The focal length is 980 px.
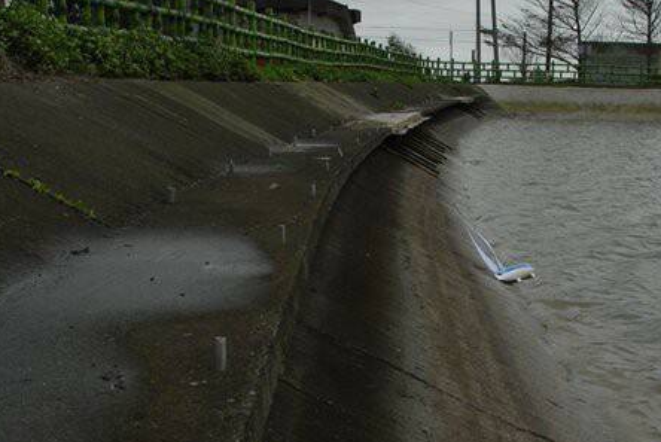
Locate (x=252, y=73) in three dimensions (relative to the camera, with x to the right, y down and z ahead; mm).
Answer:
(-1384, -2642, 18088)

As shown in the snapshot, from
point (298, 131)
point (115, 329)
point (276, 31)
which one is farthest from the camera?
point (276, 31)

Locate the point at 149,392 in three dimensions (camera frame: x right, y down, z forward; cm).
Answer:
(-65, 62, 358)

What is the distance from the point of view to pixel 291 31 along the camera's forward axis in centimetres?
2887

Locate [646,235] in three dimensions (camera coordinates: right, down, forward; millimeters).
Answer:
(4781, 214, 14423)

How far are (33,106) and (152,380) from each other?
17.1 ft

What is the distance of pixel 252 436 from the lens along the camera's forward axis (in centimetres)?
325

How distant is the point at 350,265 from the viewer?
295 inches

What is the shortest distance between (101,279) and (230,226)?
162cm

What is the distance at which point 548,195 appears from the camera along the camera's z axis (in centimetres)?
1898

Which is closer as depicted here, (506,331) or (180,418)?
(180,418)

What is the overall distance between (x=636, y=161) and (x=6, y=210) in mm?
23470

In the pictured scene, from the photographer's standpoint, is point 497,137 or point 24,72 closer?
point 24,72

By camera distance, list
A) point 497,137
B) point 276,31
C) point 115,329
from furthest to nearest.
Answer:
point 497,137
point 276,31
point 115,329

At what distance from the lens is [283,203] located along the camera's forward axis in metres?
7.85

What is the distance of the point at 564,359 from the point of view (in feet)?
26.3

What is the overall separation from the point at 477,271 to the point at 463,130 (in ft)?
85.5

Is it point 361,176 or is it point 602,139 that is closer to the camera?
point 361,176

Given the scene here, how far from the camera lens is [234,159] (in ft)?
36.0

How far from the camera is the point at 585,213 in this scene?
656 inches

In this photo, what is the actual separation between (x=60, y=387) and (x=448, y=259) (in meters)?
7.05

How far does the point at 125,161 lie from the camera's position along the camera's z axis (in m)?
8.47

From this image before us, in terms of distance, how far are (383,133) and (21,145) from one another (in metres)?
9.33
